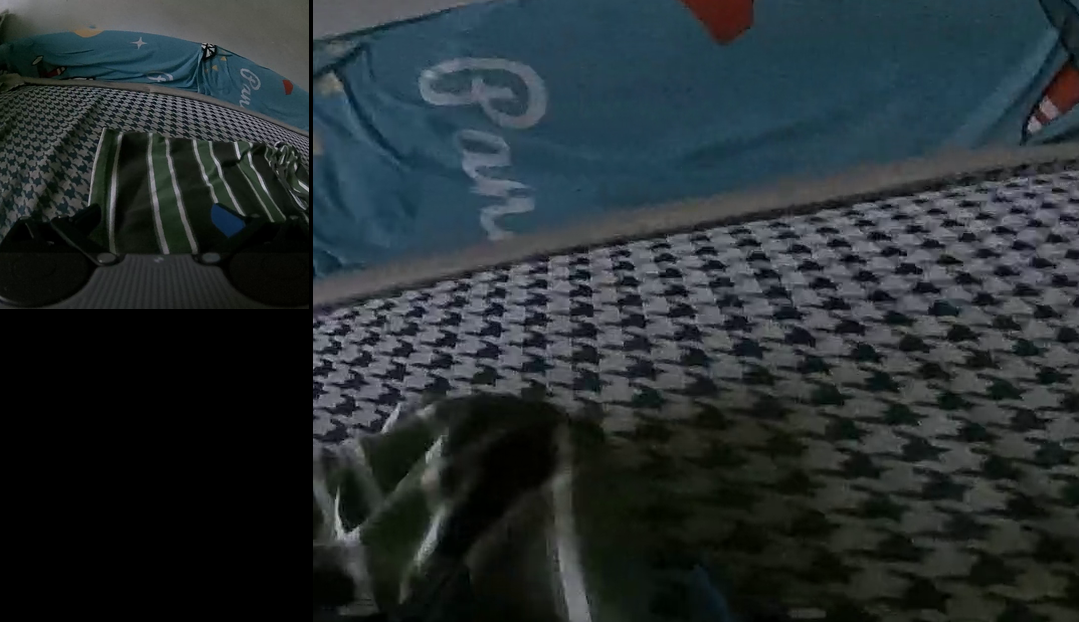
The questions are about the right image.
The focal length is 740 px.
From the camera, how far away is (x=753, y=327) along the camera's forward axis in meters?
0.355

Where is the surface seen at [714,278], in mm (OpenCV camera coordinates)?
(10, -17, 401)

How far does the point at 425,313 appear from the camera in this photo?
0.413 meters

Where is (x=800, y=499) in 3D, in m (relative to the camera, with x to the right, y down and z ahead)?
(0.037, 0.064, 0.253)

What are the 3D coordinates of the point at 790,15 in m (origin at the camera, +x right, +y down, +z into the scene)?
(0.071, -0.207, 0.497)

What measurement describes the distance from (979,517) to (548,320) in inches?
9.33

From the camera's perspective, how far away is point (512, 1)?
0.481 metres

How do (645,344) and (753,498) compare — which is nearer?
(753,498)

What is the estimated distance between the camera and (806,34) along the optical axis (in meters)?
0.500

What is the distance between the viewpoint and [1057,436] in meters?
0.262

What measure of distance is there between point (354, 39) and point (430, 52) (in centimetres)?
6.6

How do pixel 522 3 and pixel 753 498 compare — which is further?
pixel 522 3

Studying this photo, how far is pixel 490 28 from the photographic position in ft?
1.546

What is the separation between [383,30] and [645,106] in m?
0.195

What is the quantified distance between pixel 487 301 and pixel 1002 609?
31.7 centimetres

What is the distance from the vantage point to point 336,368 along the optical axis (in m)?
0.373

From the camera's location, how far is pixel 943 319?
344 mm

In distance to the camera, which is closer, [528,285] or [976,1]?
[528,285]

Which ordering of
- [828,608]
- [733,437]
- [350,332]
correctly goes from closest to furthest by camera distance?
[828,608], [733,437], [350,332]

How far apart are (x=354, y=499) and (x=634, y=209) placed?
1.022ft

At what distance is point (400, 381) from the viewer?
0.350 metres

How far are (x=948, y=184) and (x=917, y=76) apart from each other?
88mm

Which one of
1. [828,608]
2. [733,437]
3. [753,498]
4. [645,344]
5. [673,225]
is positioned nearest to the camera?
[828,608]
